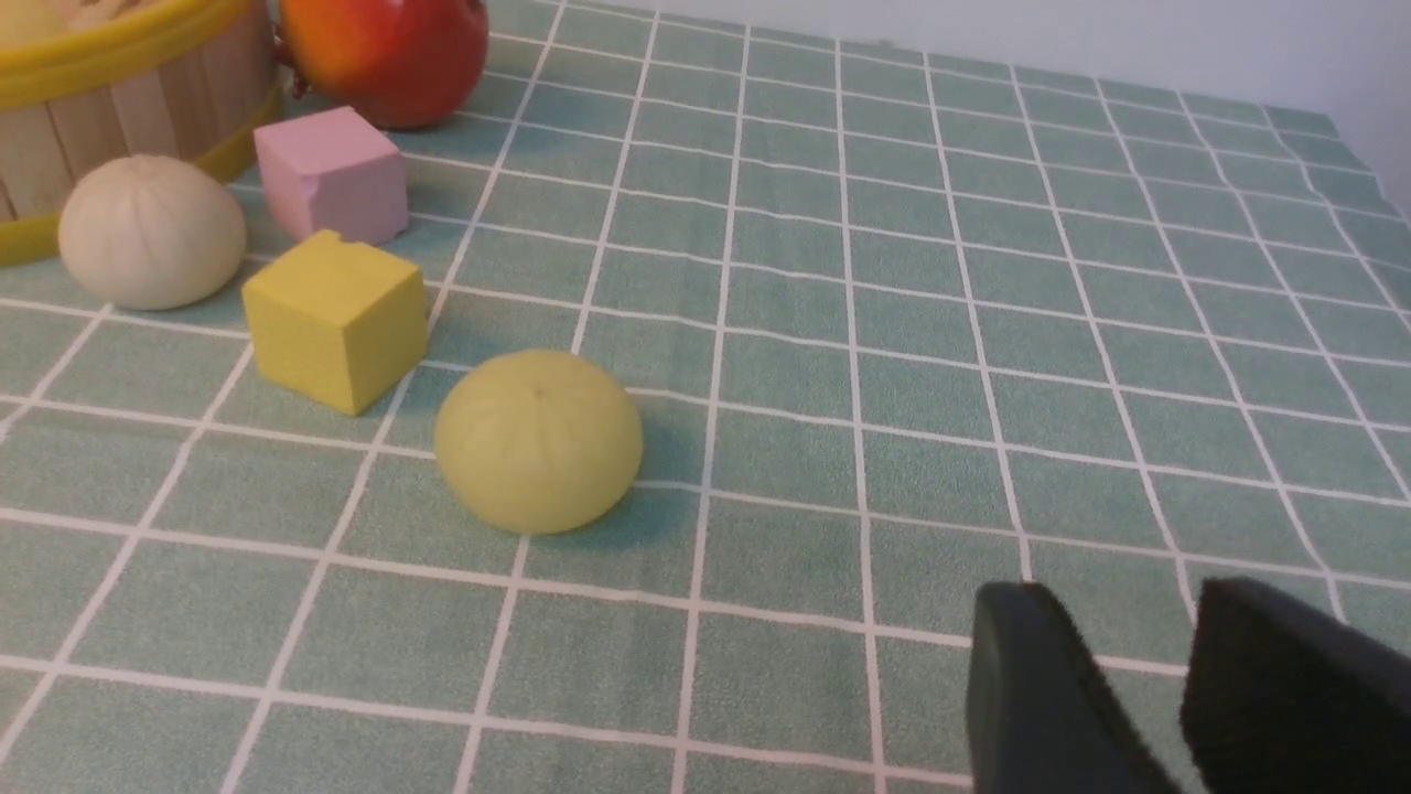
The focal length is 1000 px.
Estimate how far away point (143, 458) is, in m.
0.28
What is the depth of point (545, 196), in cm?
39.8
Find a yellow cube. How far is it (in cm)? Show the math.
Location: (335, 299)
Endpoints: (248, 281), (422, 357)
Apparent size = √((422 − 248)² + (357 − 281)²) = 190 px
True size ≈ 5.4 cm
Distance from the camera = focal length × true size / apparent size = 1000 × 5.4 / 190 = 28.4 cm
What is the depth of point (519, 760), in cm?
23.0
